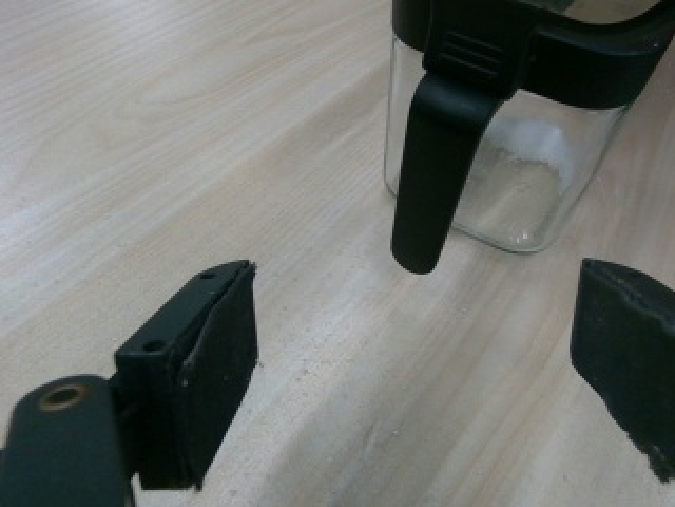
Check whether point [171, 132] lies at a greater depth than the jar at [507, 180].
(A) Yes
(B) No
(A)
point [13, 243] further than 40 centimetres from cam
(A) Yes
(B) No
(B)
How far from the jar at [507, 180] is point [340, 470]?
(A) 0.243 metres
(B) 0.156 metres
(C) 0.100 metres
(C)
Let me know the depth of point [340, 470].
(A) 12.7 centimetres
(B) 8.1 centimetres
(A)
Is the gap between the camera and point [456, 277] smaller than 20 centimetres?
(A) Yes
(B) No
(A)
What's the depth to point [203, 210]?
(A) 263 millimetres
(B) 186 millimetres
(B)
